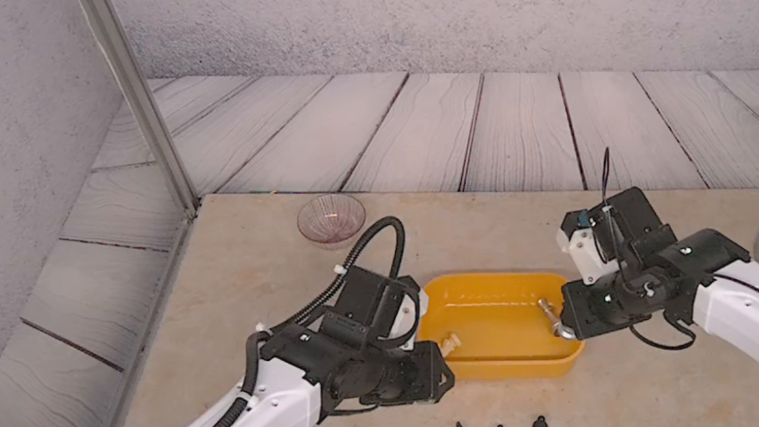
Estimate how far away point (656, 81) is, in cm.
109.8
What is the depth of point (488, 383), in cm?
99.2
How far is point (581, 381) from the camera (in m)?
0.992
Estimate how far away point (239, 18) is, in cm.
100.8
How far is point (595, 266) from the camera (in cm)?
77.4
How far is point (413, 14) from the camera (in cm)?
100.8
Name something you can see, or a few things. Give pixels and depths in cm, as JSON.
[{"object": "small clear glass bowl", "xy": [330, 220], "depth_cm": 118.3}]
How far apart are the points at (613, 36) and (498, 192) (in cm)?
35.7
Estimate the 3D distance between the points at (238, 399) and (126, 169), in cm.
70.4
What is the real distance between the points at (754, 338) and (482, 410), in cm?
49.1
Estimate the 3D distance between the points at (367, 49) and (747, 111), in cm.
63.8
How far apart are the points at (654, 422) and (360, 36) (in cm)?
71.8
